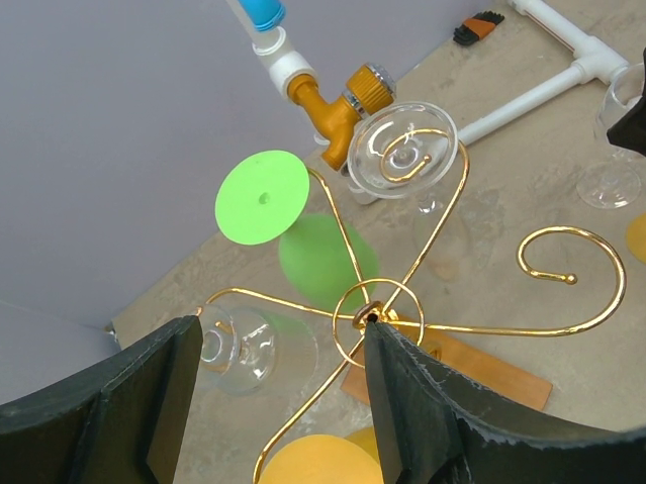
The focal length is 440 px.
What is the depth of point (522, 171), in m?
0.591
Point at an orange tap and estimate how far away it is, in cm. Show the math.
Location: (369, 94)
Endpoints: (313, 125), (391, 81)
Apparent size = sqrt((391 - 313)^2 + (125 - 81)^2) = 90 px
True size ≈ 7.2 cm
Distance = focal length * true size / apparent size = 440 * 7.2 / 90 = 35.2 cm
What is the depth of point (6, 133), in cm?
49.2
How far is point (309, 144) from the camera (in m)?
0.740
